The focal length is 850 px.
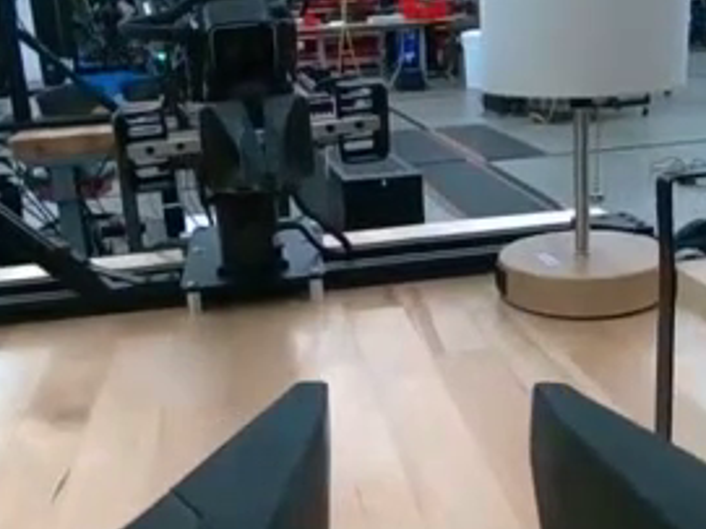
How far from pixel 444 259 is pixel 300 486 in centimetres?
70.1

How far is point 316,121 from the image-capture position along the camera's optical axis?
0.59 metres

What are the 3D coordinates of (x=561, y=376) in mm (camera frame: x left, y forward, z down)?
(-139, 559, 75)

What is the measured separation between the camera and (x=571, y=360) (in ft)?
1.91

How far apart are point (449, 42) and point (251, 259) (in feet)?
14.54

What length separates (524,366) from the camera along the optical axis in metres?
0.58

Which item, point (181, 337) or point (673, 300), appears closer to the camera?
point (673, 300)

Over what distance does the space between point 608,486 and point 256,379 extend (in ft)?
1.72

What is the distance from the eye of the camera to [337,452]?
19.22 inches

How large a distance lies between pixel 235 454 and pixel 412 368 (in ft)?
1.69

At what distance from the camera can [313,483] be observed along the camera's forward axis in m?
0.08

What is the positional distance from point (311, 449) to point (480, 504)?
36.4 cm

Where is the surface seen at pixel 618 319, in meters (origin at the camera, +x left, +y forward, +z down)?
(-0.205, 0.646, 0.043)

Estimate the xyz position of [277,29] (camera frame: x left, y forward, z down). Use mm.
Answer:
(52, 585, -161)

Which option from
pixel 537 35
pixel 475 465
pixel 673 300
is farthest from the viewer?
pixel 537 35

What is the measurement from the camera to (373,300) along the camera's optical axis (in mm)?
731

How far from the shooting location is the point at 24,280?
0.75 meters

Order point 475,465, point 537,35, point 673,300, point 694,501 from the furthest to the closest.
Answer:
point 537,35, point 475,465, point 673,300, point 694,501

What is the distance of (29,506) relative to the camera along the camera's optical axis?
45.3 centimetres

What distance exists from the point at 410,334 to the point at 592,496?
0.57 m

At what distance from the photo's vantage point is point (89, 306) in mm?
728

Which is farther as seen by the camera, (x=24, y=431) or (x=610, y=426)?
(x=24, y=431)

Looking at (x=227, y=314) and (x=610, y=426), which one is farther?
(x=227, y=314)
